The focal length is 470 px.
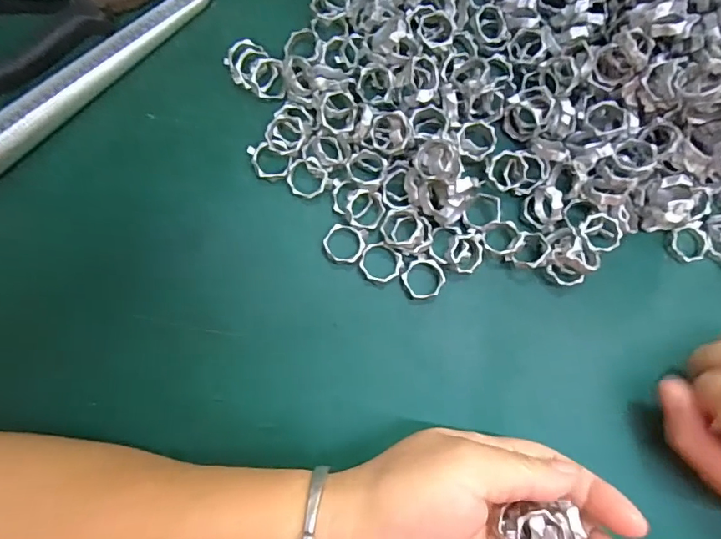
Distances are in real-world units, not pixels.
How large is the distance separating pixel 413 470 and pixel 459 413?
0.242 ft

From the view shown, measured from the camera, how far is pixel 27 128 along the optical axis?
22.8 centimetres

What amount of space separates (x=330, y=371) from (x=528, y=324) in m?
0.109

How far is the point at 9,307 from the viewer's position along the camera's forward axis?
0.243 m

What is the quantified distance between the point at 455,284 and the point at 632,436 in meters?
0.125

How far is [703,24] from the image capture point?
0.791 ft

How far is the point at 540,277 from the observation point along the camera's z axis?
0.839 feet

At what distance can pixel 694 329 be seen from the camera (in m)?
0.259

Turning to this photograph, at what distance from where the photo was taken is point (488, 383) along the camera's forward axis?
9.73 inches

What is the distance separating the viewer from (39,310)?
24.4cm

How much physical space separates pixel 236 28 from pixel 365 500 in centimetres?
24.5

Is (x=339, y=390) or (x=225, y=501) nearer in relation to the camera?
(x=225, y=501)

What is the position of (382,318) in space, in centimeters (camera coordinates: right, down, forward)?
(1.2, 2.6, 24.9)

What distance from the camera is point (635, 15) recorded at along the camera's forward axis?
9.50 inches

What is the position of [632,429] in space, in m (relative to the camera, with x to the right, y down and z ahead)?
(0.145, 0.085, 0.250)

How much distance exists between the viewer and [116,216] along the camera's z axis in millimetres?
255

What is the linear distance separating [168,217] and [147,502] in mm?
140

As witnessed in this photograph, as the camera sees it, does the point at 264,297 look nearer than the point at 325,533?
No

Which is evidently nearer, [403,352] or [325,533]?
[325,533]

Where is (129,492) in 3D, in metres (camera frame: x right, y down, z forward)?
(-0.088, 0.085, 0.179)

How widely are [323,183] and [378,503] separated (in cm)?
15.2
